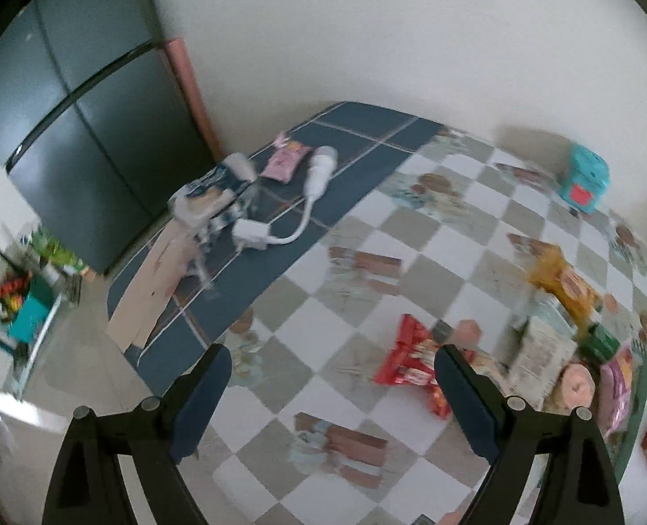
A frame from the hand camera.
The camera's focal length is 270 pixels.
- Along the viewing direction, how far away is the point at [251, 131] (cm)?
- Roughly 103.4 cm.
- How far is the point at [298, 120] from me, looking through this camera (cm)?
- Somewhere near 79.9 cm.
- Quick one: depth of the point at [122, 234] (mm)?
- 1073 mm or so.
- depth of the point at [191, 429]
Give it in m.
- The depth is 0.064 m.
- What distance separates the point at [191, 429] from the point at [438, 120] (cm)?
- Roughly 62.3 cm in a straight line.
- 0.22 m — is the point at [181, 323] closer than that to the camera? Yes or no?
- No.
